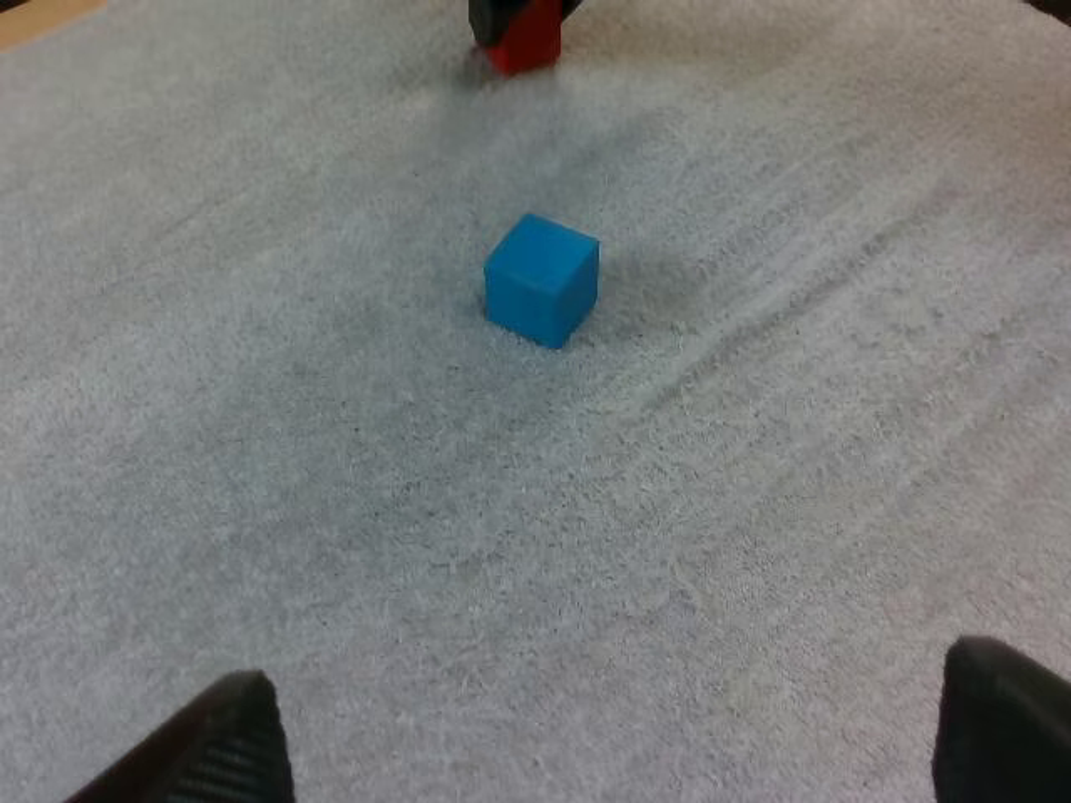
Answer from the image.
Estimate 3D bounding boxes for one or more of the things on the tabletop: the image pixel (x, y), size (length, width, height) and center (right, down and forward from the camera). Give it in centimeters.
1. blue cube: [541, 281]; [4.2, 3.9, 4.2]; [0.4, -5.2, 47.5] cm

